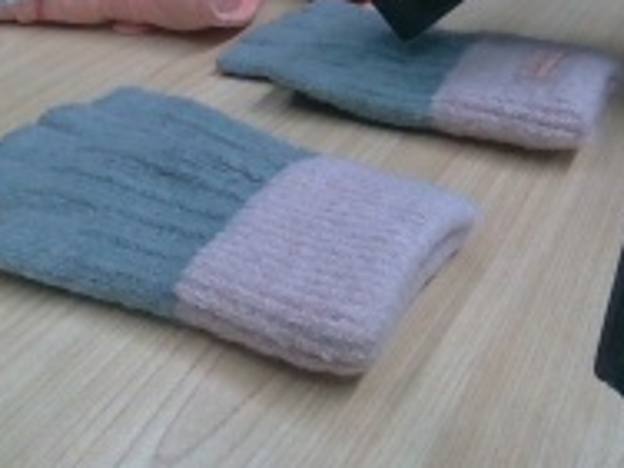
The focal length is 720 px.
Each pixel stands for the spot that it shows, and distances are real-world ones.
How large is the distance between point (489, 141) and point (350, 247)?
4.46 inches

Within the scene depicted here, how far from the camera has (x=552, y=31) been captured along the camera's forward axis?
1.237 ft

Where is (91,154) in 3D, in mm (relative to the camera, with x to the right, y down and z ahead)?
(-75, -27, 235)

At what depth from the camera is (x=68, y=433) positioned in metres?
0.157

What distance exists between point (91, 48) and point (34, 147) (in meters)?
0.120

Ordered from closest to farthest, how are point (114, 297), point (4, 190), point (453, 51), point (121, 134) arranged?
1. point (114, 297)
2. point (4, 190)
3. point (121, 134)
4. point (453, 51)

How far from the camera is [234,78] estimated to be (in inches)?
12.47

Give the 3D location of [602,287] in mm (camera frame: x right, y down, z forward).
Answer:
(77, 14, 214)

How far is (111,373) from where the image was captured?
0.173 m

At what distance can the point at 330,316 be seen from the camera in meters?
0.170

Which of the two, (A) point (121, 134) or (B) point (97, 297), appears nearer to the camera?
(B) point (97, 297)

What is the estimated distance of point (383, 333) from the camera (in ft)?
0.562

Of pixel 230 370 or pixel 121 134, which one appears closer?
pixel 230 370

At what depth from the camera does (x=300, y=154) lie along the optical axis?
0.830ft

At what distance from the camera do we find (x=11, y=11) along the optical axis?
0.351 meters

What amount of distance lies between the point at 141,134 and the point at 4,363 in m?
0.104

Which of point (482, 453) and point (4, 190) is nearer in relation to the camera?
point (482, 453)

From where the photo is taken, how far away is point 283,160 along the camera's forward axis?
0.792ft

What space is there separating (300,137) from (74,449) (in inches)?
6.07

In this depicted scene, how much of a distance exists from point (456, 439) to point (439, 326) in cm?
3.6

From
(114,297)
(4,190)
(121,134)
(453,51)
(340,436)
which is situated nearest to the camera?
(340,436)

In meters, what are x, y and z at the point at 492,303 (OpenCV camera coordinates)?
(0.047, 0.018, 0.205)

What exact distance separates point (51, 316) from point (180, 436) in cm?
5.3
